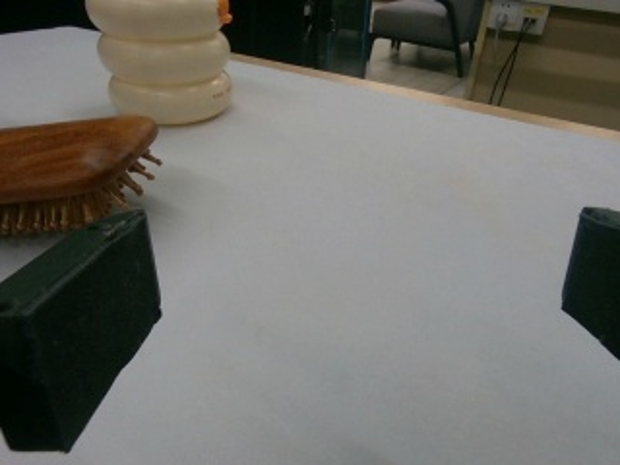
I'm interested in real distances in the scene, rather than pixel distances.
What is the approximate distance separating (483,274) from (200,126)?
25.6 centimetres

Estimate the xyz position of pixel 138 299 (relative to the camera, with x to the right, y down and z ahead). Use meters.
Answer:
(-0.034, 0.013, 0.085)

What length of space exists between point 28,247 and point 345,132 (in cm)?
23.8

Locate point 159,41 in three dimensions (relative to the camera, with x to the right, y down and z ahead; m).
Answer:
(-0.111, -0.141, 0.316)

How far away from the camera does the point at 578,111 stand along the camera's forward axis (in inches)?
50.82

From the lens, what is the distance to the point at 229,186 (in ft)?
0.90

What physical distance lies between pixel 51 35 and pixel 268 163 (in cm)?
50.7

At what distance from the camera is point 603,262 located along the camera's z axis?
0.08 metres

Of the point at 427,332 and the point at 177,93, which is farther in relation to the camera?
the point at 177,93

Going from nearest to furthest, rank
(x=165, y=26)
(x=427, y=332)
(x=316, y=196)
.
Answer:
(x=427, y=332) < (x=316, y=196) < (x=165, y=26)

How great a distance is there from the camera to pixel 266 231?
0.771 feet

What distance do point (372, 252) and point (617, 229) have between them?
5.69 inches

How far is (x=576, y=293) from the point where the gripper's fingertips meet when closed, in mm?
50

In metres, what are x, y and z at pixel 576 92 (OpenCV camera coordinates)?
(0.838, -0.443, 1.276)

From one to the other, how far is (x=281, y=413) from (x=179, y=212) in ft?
0.47

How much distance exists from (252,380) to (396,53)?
13.334ft

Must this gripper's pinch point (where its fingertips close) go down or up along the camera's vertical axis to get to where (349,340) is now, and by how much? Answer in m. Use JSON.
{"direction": "down", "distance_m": 0.038}

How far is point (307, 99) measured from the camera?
0.42 m

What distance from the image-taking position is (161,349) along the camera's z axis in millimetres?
168

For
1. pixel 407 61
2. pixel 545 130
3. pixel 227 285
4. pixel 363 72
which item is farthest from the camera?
pixel 407 61

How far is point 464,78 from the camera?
315.4 centimetres

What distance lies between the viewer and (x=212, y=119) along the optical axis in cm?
37.0

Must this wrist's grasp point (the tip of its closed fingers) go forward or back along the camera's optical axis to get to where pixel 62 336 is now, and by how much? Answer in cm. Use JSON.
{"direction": "back", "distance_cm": 4.7}

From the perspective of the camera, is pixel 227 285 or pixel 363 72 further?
pixel 363 72

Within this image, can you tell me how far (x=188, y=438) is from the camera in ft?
0.45

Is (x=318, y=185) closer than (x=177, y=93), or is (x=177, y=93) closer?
(x=318, y=185)

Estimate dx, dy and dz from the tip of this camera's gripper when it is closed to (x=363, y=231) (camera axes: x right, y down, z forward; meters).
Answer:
(0.016, -0.007, 0.124)
